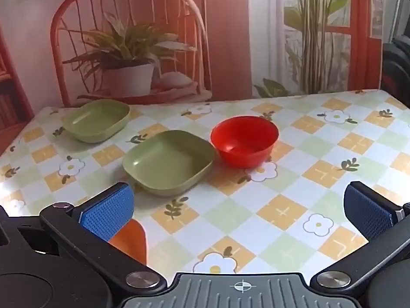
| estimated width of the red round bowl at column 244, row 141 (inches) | 4.9 |
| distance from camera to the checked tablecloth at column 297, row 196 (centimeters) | 53.7 |
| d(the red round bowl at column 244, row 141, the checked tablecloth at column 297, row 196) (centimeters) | 17.6 |
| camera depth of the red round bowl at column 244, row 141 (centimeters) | 66.2 |
